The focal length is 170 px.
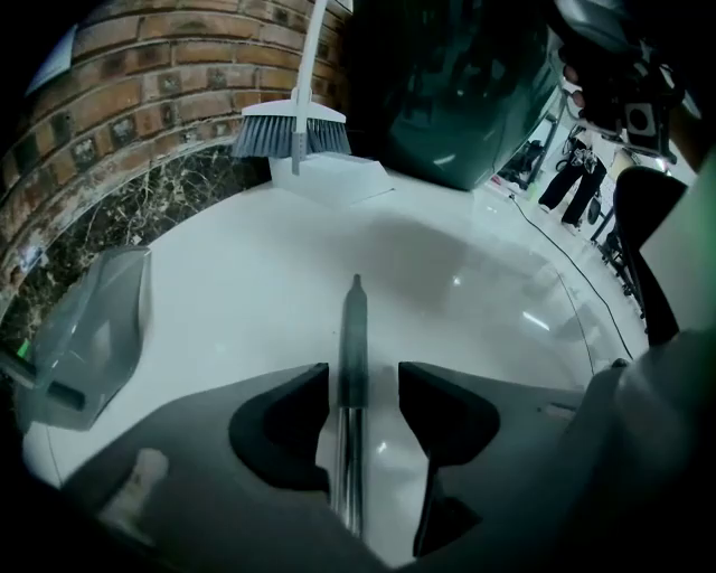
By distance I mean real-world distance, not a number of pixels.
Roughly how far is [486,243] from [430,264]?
192 mm

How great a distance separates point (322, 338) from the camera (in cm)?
14.2

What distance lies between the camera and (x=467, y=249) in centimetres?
27.6

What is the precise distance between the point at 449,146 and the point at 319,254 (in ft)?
1.838

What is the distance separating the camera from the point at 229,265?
183 millimetres

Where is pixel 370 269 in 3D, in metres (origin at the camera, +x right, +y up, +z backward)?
(0.012, 0.018, -0.208)

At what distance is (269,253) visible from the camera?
20.6 centimetres

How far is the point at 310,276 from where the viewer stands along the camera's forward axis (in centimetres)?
18.8

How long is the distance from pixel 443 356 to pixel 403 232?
206 mm

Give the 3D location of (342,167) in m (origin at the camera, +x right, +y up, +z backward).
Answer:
(-0.033, 0.214, -0.275)

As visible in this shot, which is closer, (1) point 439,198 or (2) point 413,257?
(2) point 413,257

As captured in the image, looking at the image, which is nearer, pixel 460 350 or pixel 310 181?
pixel 460 350

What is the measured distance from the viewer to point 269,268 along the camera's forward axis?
189 millimetres

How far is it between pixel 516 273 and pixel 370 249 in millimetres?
281

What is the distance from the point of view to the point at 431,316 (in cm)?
17.2

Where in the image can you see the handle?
(354,335)

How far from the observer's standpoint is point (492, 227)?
377 mm

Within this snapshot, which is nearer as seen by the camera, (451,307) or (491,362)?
(491,362)
